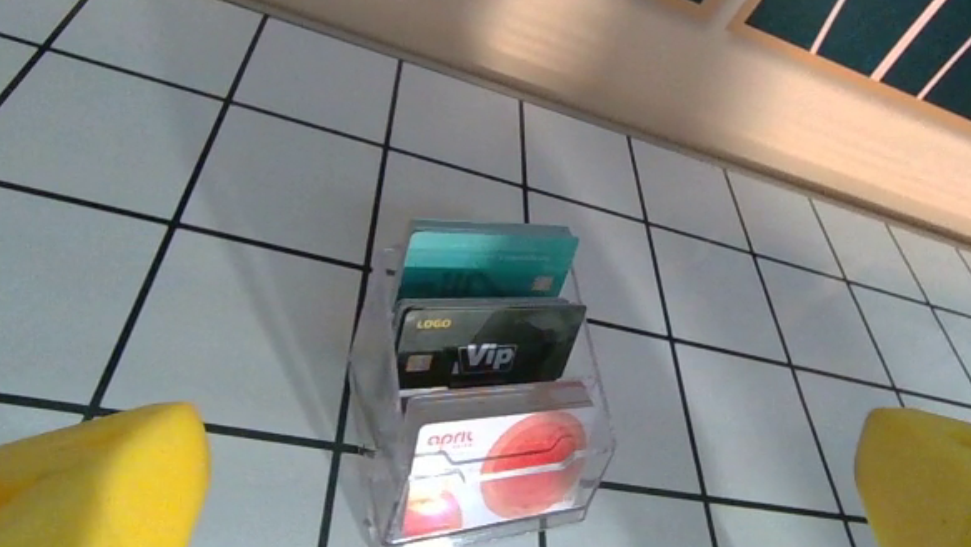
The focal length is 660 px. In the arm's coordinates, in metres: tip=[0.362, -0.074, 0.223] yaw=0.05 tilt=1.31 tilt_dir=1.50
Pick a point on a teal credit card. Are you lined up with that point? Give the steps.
Teal credit card: at (455, 260)
Where the gripper would land if lowered straight down: below the picture
Error right in the picture ≈ 0.029 m
Error up in the picture ≈ 0.158 m
Picture right, in the arm's axes = (cos(yaw), sin(yaw)) = (cos(0.05), sin(0.05)) = (0.999, 0.050)
Picture up, in the arm's axes = (-sin(yaw), cos(yaw)) = (-0.050, 0.999)
Move = error right × picture right + error up × picture up = 0.029 × (0.999, 0.050) + 0.158 × (-0.050, 0.999) = (0.021, 0.159) m
Target = tip + move = (0.362, -0.074) + (0.021, 0.159) = (0.383, 0.085) m
Length of the move = √(0.021² + 0.159²) = 0.160 m
Lined up (within 0.02 m)? 0.160 ≥ 0.02, so no
